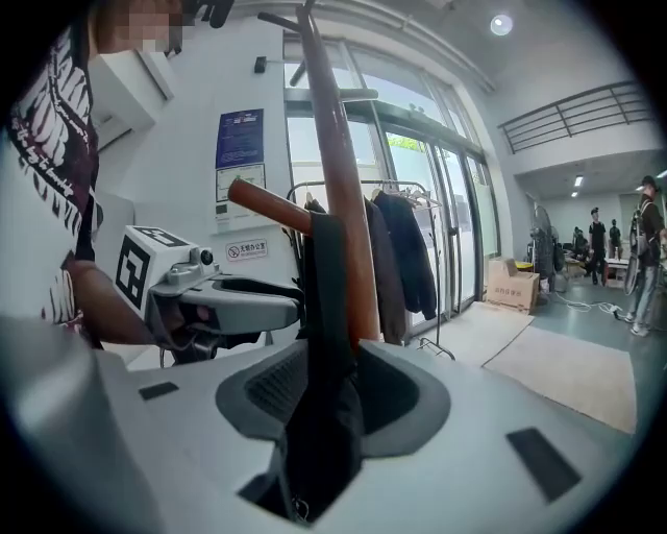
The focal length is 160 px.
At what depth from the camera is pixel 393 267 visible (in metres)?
0.75

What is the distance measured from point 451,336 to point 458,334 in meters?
0.09

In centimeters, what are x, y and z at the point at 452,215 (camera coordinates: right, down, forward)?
(149.0, -61.9, 164.4)

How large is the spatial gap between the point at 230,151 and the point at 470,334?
2706 millimetres

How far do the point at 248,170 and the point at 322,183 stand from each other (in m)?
0.45

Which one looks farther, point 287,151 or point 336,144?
point 287,151

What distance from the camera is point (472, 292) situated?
197.2 centimetres

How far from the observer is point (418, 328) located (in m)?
1.62

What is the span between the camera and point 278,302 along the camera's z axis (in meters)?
0.13

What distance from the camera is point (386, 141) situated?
4.381ft

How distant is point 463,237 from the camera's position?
1.79 meters

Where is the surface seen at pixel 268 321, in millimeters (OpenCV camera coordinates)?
(-57, 50, 129)

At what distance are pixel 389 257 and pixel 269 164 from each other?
0.86 meters

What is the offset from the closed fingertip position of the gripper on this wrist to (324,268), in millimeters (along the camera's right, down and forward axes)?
(0, -50, 13)

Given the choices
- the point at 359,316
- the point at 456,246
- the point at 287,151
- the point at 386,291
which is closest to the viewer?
the point at 359,316

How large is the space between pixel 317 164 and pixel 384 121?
39.46 inches

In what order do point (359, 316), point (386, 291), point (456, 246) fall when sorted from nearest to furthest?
point (359, 316) < point (386, 291) < point (456, 246)

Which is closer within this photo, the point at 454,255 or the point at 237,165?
the point at 237,165

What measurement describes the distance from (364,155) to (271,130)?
92.9 cm

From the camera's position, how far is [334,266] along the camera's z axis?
4.78 inches

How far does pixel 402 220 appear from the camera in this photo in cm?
76.3

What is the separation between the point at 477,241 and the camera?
187.2 centimetres

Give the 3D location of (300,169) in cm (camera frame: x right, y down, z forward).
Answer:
(-27.7, -80.5, 119.5)

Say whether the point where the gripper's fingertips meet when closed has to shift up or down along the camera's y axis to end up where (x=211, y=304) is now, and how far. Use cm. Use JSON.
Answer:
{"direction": "up", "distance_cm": 1.9}

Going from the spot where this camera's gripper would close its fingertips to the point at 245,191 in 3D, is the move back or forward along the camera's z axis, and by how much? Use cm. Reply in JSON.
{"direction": "back", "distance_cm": 1.9}

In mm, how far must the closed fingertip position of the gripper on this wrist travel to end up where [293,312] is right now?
42
